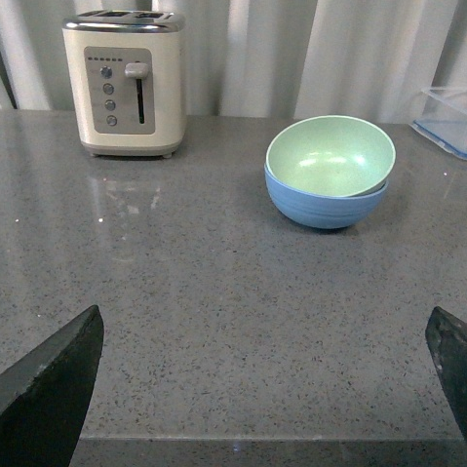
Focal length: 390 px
What's the fingertip-to-target distance if the target is the green bowl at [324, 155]? Roughly is fine. Don't use digits.
Answer:
fifteen inches
